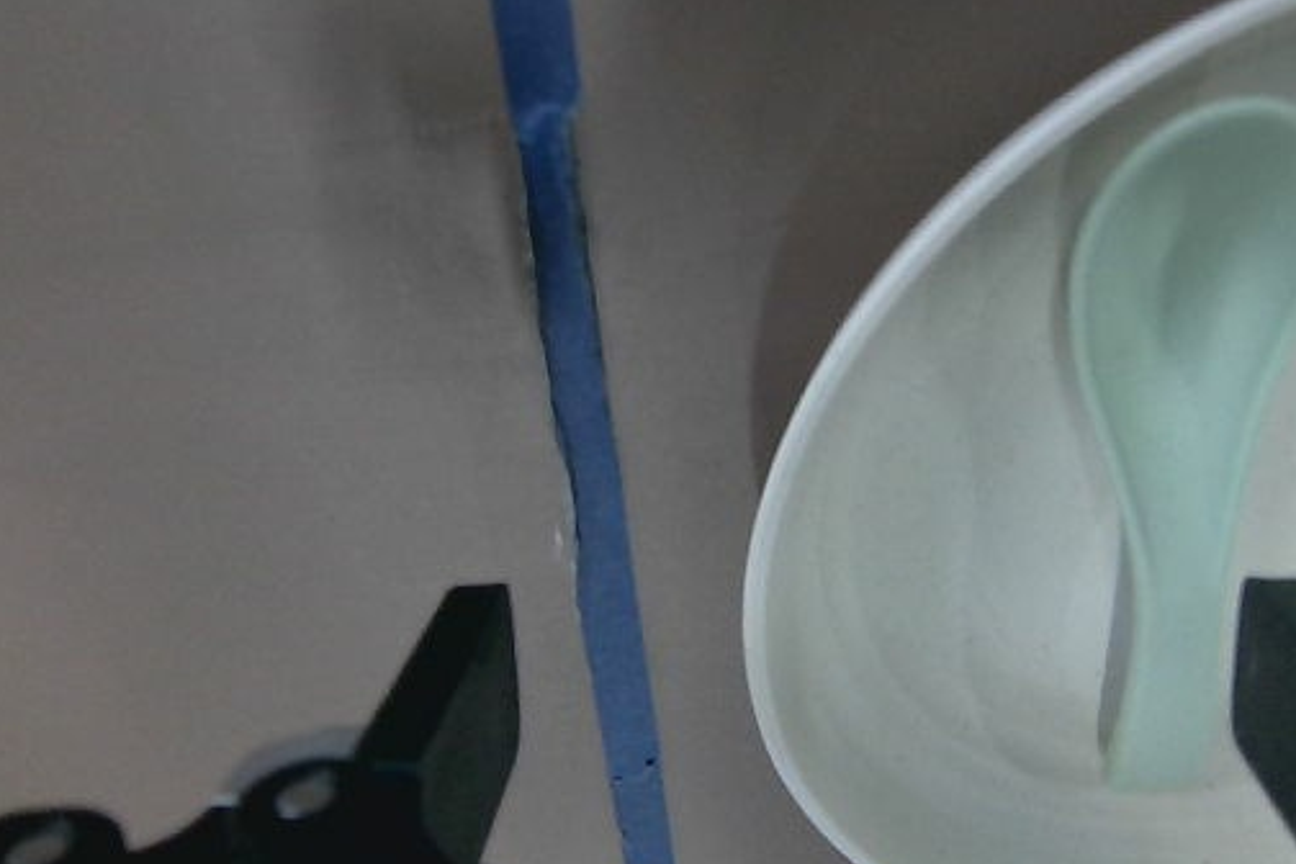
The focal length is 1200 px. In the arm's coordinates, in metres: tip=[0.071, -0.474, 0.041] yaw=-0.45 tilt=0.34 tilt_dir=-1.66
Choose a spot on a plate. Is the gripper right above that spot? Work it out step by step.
Plate: at (934, 549)
Where the gripper would land: (832, 435)
Offset right in the picture: about 0.018 m
Offset up in the picture: about -0.028 m
Picture right, in the arm's axes = (cos(yaw), sin(yaw)) = (cos(-0.45), sin(-0.45)) = (0.900, -0.435)
Picture up, in the arm's axes = (-sin(yaw), cos(yaw)) = (0.435, 0.900)
Move = offset right * picture right + offset up * picture up = 0.018 * (0.900, -0.435) + (-0.028) * (0.435, 0.900) = (0.004, -0.033) m
New position = tip + move = (0.071, -0.474) + (0.004, -0.033) = (0.075, -0.507) m
Length of the move = sqrt(0.004^2 + (-0.033)^2) = 0.033 m
Lined up (within 0.02 m)? 0.033 >= 0.02, so no
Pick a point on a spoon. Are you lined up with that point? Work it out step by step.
Spoon: at (1209, 230)
Where the gripper would land: (832, 435)
Offset right in the picture: about 0.057 m
Offset up in the picture: about 0.032 m
Picture right, in the arm's axes = (cos(yaw), sin(yaw)) = (cos(-0.45), sin(-0.45)) = (0.900, -0.435)
Picture up, in the arm's axes = (-sin(yaw), cos(yaw)) = (0.435, 0.900)
Move = offset right * picture right + offset up * picture up = 0.057 * (0.900, -0.435) + 0.032 * (0.435, 0.900) = (0.065, 0.004) m
New position = tip + move = (0.071, -0.474) + (0.065, 0.004) = (0.136, -0.470) m
Length of the move = sqrt(0.065^2 + 0.004^2) = 0.065 m
Lined up (within 0.02 m)? 0.065 >= 0.02, so no
